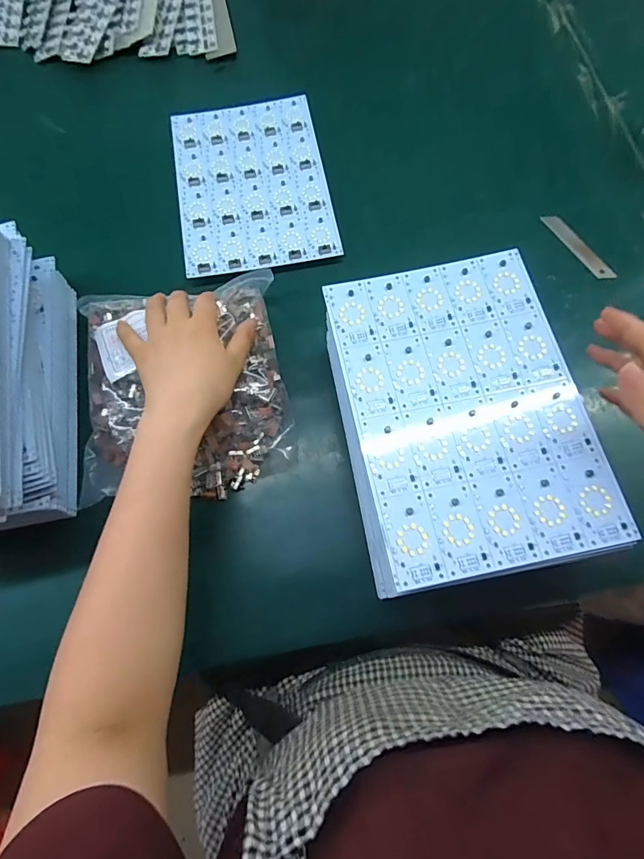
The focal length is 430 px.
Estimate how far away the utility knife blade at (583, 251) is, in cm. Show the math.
Opposite edges: (546, 216), (610, 279)
Physical span ≈ 9.7 cm
Span in pixels = sqrt((610 - 546)^2 + (279 - 216)^2) = 90 px
Distance from the camera = focal length * physical span / span in pixels = 430 * 9.7 / 90 = 46.3 cm
